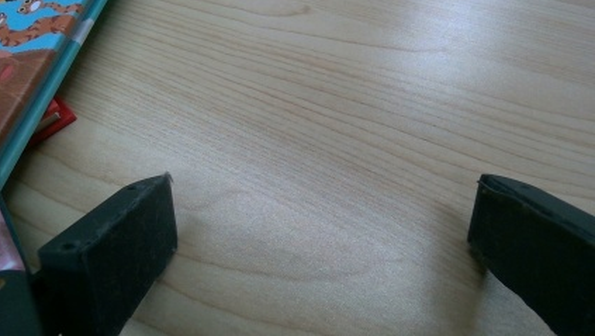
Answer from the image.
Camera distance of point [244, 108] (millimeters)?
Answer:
approx. 121 mm
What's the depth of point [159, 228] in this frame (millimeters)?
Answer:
approx. 76 mm
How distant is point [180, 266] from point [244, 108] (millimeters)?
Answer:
approx. 62 mm
